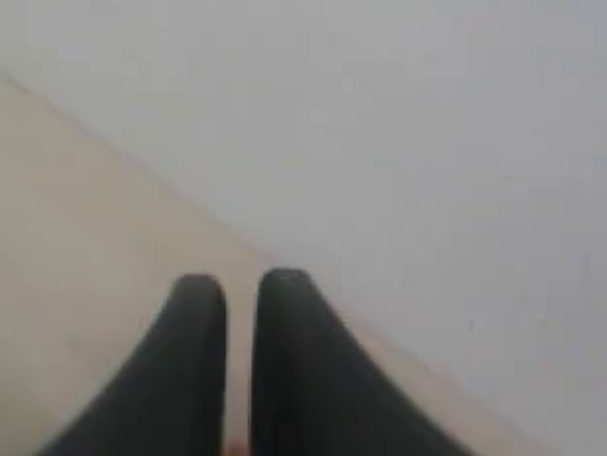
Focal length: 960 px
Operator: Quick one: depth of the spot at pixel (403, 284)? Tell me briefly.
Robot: Roughly 681mm from the viewpoint.
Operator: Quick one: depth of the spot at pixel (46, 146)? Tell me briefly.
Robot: Roughly 645mm from the viewpoint.
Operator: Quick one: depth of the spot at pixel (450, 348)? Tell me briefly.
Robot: Roughly 695mm from the viewpoint.
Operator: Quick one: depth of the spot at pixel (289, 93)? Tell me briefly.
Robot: Roughly 637mm from the viewpoint.
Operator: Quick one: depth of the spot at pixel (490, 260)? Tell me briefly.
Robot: Roughly 659mm from the viewpoint.
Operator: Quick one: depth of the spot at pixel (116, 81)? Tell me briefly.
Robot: Roughly 660mm from the viewpoint.
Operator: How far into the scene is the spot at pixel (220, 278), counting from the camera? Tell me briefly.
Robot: 648mm or so.
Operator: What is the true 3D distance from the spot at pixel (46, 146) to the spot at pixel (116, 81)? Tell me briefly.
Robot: About 66mm apart.
